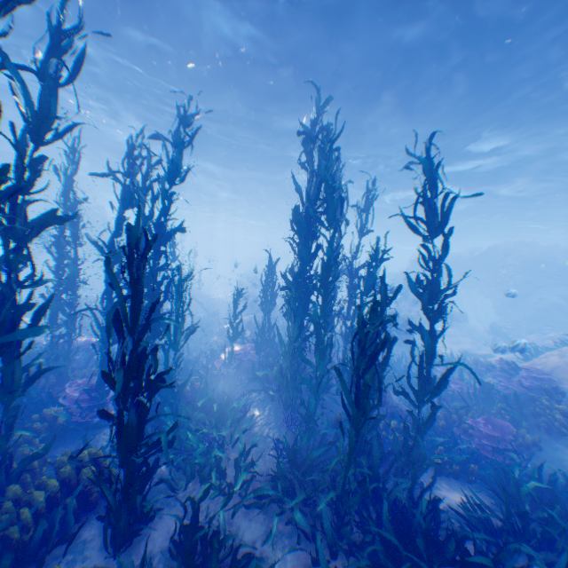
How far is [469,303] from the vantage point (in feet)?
119

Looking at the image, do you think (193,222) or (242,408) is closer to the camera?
(242,408)

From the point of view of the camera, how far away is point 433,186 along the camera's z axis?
567 centimetres

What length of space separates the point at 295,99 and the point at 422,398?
44.9ft

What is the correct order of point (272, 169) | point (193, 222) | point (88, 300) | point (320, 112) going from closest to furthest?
point (320, 112) < point (88, 300) < point (272, 169) < point (193, 222)

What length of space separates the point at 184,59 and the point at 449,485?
653 inches

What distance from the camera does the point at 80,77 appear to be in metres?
13.5

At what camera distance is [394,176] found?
70.6ft

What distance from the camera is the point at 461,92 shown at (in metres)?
11.9

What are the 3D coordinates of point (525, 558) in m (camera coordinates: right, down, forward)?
(3.75, 4.26, 4.41)

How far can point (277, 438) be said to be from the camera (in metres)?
5.88

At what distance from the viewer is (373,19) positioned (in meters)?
9.00

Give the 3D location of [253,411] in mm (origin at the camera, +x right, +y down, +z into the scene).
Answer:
(-825, 3430, 7648)

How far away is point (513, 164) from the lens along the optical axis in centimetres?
1770

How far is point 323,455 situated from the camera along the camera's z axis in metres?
6.40

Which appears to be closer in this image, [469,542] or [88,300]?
[469,542]

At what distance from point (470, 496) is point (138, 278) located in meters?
7.34

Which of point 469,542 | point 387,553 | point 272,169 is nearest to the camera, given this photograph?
point 387,553

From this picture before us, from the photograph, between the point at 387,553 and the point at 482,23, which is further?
the point at 482,23

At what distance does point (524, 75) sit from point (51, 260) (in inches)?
1453

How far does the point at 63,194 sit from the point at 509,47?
580 inches

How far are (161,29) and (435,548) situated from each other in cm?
1580

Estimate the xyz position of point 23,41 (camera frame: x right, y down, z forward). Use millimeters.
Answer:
(-10548, -9829, 11500)
